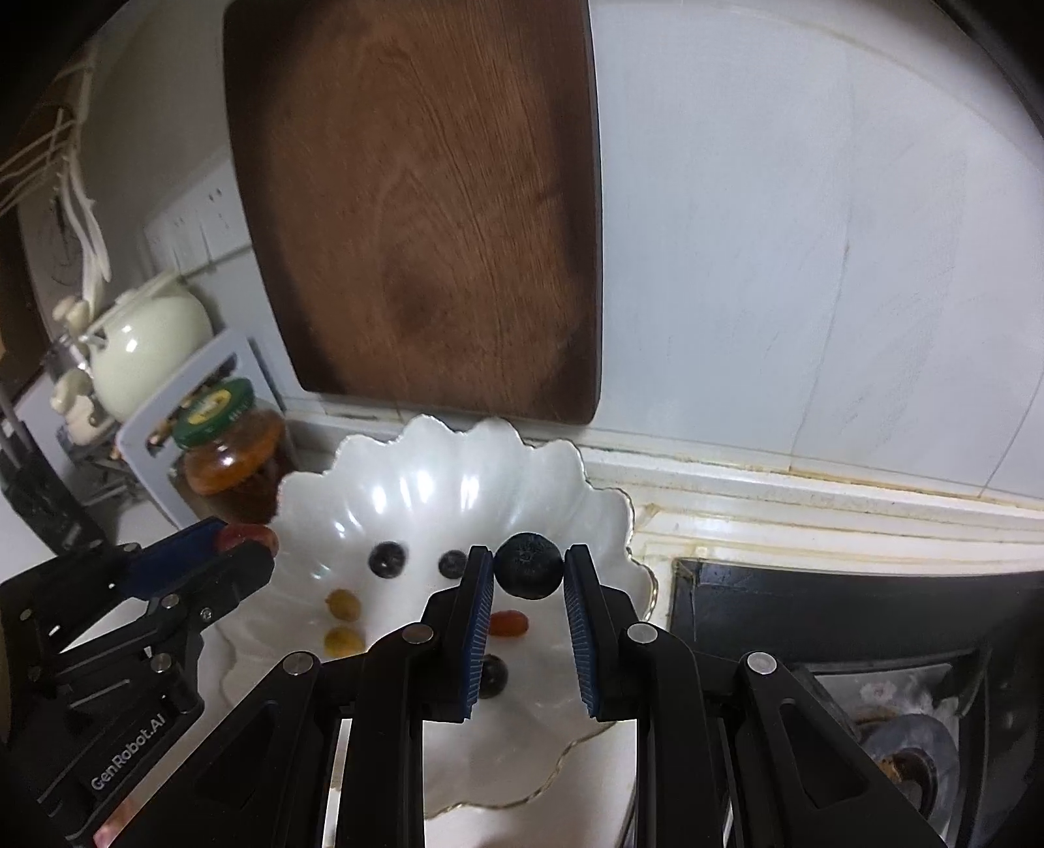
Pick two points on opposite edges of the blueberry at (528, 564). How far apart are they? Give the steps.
Actual size ≈ 2.1 cm
Edge pixels: (528, 532), (528, 599)
Size in pixels = 599 - 532 = 67 px
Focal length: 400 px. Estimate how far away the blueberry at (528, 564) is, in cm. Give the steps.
Depth = focal length × actual size / size in pixels = 400 × 2.1 / 67 = 12.5 cm
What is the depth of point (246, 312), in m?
0.327
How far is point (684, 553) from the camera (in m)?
0.282
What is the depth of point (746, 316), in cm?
20.8
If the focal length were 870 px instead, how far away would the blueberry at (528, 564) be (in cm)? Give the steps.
Depth = focal length × actual size / size in pixels = 870 × 2.1 / 67 = 27.3 cm
